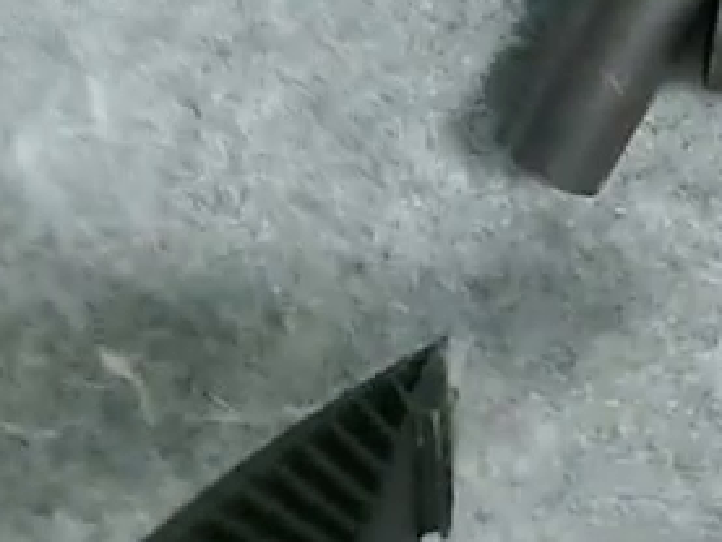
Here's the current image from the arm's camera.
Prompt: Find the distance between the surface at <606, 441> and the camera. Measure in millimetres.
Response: Maybe 190mm.

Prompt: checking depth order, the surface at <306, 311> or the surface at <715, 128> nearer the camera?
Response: The surface at <715, 128> sits closer.

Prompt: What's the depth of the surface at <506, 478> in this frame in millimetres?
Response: 197mm or so.

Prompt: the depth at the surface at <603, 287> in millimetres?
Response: About 180mm from the camera.

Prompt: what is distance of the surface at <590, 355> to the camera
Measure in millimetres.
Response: 185mm, roughly.

